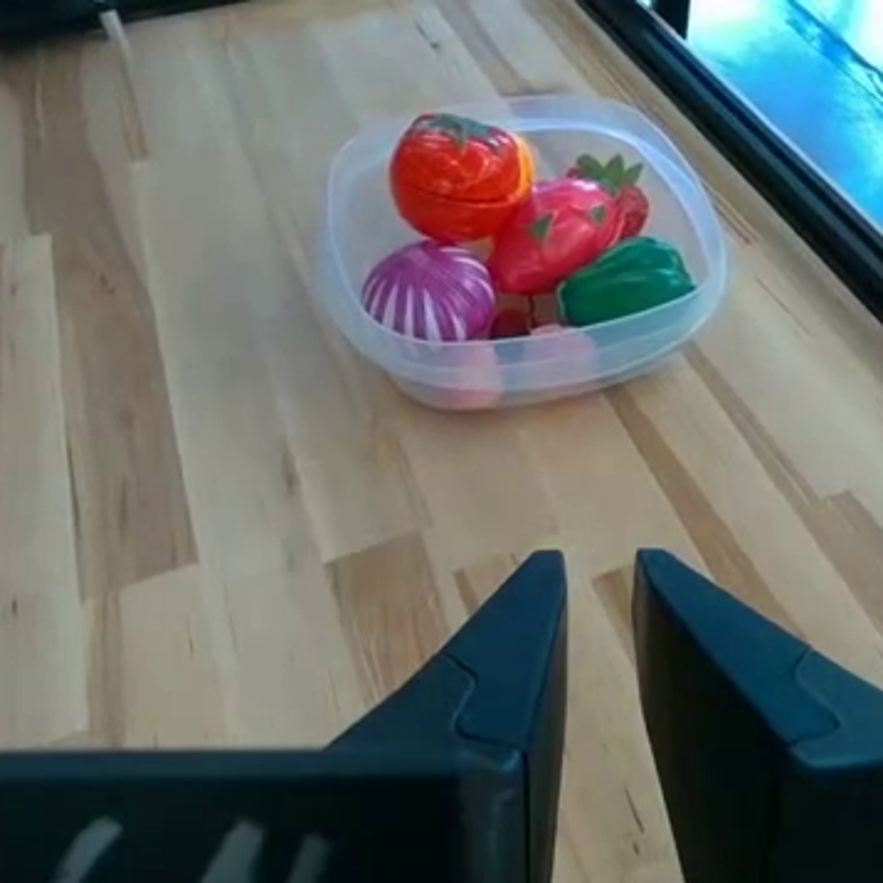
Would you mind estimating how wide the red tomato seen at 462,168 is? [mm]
approximately 58 millimeters

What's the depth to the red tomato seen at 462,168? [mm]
approximately 332 millimeters

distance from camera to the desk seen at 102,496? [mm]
approximately 321 millimeters

